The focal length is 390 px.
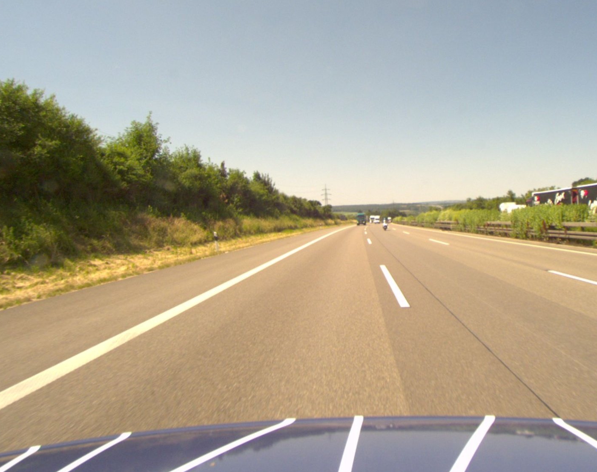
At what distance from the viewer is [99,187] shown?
73.3ft

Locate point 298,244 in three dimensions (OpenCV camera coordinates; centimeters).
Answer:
(25, 56, 2641)

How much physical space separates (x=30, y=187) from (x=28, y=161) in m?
1.59

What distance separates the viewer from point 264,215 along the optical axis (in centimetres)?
5039

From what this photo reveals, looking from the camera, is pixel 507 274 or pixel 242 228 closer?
pixel 507 274

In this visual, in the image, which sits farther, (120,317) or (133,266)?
(133,266)

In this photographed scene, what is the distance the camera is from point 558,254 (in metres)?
14.3

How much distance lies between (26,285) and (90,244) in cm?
489

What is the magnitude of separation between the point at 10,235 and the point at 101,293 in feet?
15.5

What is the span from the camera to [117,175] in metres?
24.5

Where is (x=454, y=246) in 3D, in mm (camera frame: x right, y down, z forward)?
(8532, 594, 19921)

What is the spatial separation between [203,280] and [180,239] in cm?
1290

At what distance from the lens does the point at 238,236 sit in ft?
110

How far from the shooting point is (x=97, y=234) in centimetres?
1819

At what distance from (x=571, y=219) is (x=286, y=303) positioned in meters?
16.6

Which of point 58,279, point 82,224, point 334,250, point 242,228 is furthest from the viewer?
point 242,228

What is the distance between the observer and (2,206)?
16.3 m

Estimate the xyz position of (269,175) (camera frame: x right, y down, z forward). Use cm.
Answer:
(-402, -970, 6320)

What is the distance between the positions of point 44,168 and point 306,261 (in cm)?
1167

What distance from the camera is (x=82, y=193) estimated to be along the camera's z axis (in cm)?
2211

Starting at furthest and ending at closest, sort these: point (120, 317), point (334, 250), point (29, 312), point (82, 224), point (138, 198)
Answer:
1. point (138, 198)
2. point (334, 250)
3. point (82, 224)
4. point (29, 312)
5. point (120, 317)

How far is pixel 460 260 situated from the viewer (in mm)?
13904

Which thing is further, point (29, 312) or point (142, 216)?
point (142, 216)
